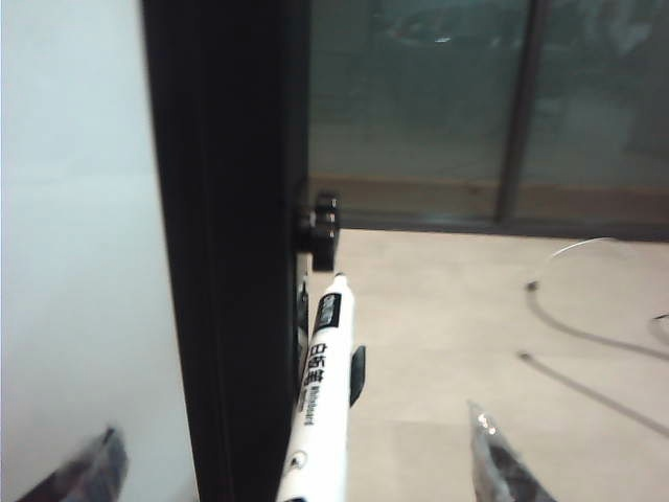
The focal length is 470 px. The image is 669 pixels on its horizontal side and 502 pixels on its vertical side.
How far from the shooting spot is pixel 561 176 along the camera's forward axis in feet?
7.22

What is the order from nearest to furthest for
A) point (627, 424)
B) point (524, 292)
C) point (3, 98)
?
point (3, 98) → point (627, 424) → point (524, 292)

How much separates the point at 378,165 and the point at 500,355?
3.345 feet

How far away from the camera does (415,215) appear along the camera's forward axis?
2265mm

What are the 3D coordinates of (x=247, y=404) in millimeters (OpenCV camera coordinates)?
(-27, 45, 138)

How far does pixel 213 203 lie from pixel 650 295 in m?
2.22

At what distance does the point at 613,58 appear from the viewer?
198.3 cm

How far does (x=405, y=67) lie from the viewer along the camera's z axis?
197.3 centimetres

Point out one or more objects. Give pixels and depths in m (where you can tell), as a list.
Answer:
- whiteboard (73,209)
- pen (319,409): 0.129 m

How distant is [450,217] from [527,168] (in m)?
0.40

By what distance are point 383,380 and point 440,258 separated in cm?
84.1

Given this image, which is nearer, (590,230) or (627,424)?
(627,424)

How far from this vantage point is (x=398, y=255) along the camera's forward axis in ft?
6.82

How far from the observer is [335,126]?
207.6 cm

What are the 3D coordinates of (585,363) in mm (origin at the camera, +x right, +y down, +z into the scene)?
(769, 357, 1497)

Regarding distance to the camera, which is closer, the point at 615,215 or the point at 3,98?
the point at 3,98

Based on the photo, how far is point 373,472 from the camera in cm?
109.6

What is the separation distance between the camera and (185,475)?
17.0 cm
